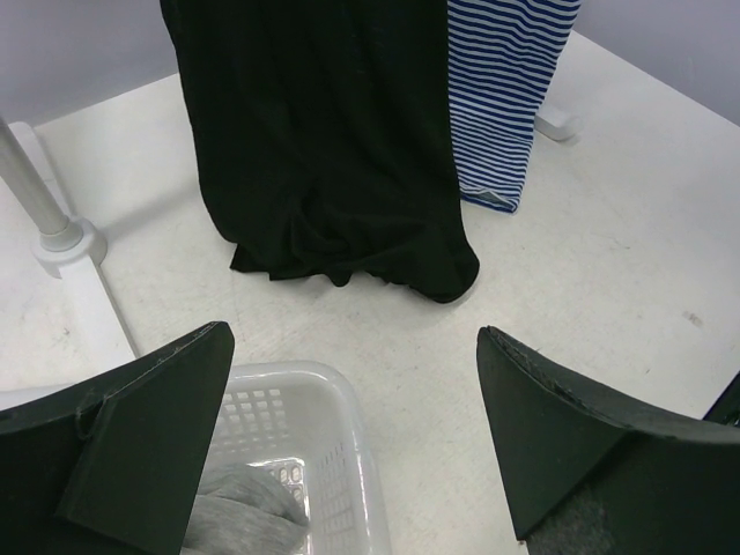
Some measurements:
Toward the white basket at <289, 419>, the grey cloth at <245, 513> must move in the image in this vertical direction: up.
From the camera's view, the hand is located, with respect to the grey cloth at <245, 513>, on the right.
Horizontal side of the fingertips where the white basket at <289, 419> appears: left
